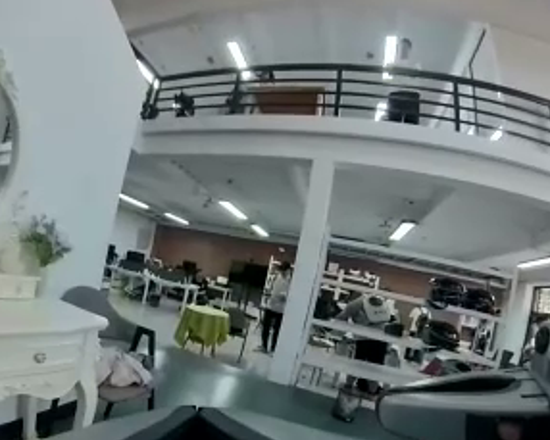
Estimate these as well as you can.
What distance is there between the spot at pixel 397,89 and the spot at pixel 91,31?
A. 3.44 m B. 1.93 m
Answer: A.
distance from camera to the spot at pixel 397,89?
A. 1.76 m B. 3.57 m C. 0.87 m D. 7.22 m
Answer: B.
What's the depth of the spot at pixel 220,14 in this frame?
A. 4.35 m B. 17.48 m C. 8.72 m D. 35.05 m
Answer: A.
Judging from the image, how far is the spot at pixel 39,285 from the spot at pixel 375,377?
A. 0.89 m B. 1.62 m C. 2.93 m
Answer: C.
